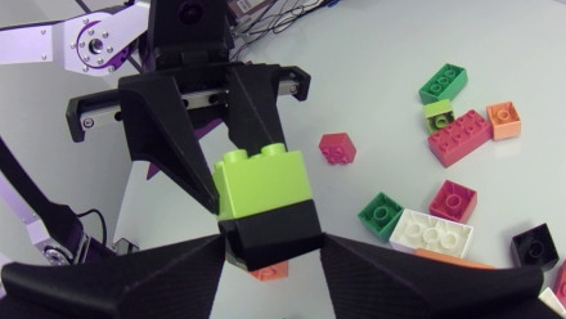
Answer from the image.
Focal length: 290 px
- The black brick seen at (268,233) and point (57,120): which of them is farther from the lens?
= point (57,120)
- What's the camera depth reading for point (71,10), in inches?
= 75.7
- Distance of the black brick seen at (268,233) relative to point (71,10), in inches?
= 119.0
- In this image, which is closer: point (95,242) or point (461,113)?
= point (461,113)
